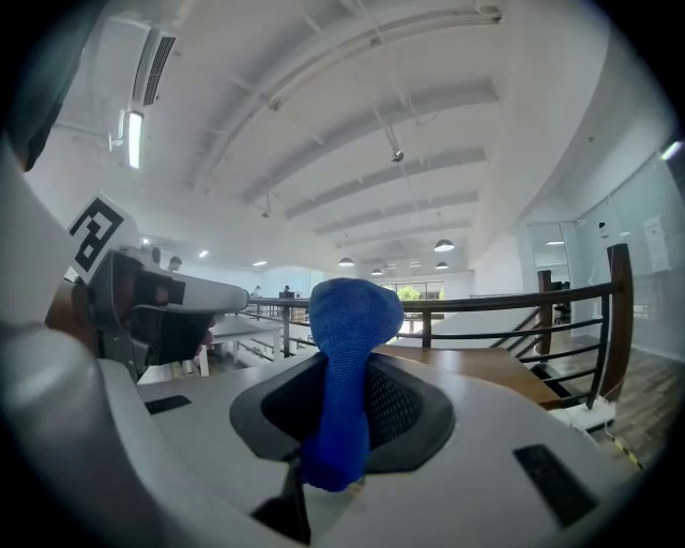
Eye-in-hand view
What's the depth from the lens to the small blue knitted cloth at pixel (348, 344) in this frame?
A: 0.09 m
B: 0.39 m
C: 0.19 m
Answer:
A
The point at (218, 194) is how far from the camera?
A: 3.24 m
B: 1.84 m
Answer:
A
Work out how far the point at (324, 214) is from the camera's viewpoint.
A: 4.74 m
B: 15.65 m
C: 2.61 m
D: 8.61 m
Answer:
A
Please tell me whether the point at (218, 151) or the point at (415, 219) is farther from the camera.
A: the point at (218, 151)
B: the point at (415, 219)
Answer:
B
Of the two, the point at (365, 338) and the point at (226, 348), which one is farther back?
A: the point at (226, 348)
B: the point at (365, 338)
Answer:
A
